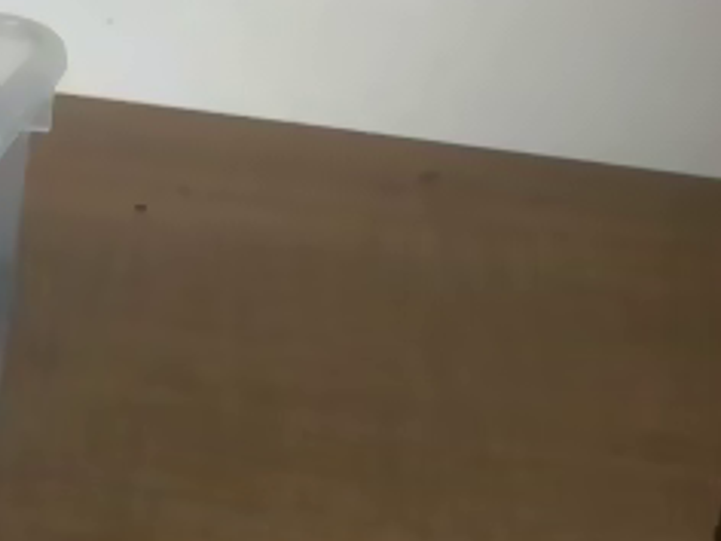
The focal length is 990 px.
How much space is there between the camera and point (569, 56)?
634mm

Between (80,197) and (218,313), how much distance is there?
4.70 inches

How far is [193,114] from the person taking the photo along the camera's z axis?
0.62m

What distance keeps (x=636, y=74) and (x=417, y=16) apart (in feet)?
0.46

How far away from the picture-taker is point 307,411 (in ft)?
1.32

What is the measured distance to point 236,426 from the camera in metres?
0.39

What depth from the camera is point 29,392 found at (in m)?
0.37

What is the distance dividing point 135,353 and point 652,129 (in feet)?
1.30

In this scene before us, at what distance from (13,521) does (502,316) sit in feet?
0.83

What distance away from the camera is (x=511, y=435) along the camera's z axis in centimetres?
41.7

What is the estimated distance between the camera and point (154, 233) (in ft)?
1.61

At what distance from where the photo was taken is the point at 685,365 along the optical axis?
1.595 feet

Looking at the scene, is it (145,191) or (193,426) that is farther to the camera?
(145,191)

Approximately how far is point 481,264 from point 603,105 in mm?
183

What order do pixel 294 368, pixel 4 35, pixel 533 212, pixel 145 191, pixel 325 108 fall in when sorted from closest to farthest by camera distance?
1. pixel 4 35
2. pixel 294 368
3. pixel 145 191
4. pixel 533 212
5. pixel 325 108

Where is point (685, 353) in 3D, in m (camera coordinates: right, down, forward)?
(0.145, 0.036, 0.497)

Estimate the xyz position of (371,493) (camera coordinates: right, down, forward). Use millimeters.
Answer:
(2, 79, 370)

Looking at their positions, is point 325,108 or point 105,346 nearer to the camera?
point 105,346

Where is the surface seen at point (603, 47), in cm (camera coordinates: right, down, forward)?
(14.4, -13.7, 63.3)

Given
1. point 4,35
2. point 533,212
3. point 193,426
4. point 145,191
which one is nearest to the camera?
point 4,35

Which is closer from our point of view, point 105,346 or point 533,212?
point 105,346

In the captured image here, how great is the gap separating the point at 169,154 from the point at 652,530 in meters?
0.32

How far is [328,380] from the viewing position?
42.0 centimetres
